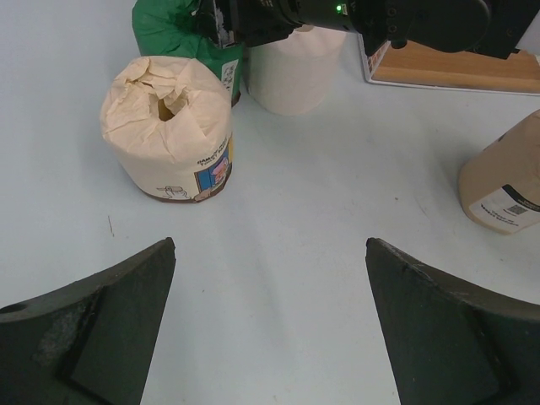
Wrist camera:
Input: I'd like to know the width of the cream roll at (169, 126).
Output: 0.110m
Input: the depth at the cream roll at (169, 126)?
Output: 0.274m
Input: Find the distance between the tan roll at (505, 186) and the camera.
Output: 0.353m
